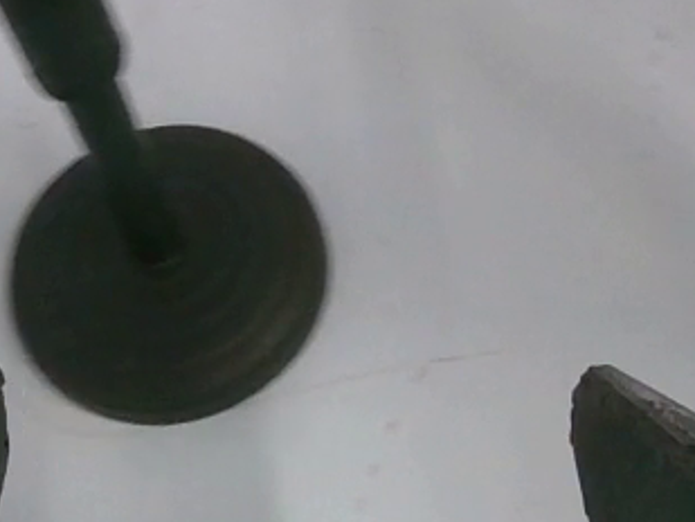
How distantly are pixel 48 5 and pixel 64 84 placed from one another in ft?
0.078

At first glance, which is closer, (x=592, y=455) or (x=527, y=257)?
(x=592, y=455)

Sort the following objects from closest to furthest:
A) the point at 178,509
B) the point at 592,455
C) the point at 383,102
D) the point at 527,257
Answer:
the point at 592,455 < the point at 178,509 < the point at 527,257 < the point at 383,102

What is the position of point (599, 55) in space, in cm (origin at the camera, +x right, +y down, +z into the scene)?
(9.4, -7.8, 37.1)

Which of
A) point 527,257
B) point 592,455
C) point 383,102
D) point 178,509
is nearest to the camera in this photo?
point 592,455

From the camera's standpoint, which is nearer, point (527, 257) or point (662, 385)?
point (662, 385)

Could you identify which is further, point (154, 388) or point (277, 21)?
point (277, 21)

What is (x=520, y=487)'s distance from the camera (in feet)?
0.958

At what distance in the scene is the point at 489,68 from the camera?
0.370m

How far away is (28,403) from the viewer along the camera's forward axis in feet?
1.023

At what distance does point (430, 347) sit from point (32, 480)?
5.25 inches

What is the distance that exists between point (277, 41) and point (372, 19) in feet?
0.126

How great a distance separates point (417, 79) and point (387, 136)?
0.029 metres

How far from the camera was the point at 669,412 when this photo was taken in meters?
0.121

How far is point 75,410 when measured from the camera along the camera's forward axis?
0.310 metres

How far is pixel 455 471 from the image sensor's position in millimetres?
295

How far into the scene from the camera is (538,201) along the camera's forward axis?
341 millimetres

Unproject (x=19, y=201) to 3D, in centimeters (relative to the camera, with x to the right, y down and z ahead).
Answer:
(-12.1, -2.2, 35.1)

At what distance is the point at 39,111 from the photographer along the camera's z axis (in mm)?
372

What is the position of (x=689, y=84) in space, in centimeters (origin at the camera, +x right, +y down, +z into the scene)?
(12.5, -6.5, 36.2)

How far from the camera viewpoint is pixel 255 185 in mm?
332

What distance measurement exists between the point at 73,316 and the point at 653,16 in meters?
0.244

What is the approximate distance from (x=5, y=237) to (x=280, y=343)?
0.371 ft
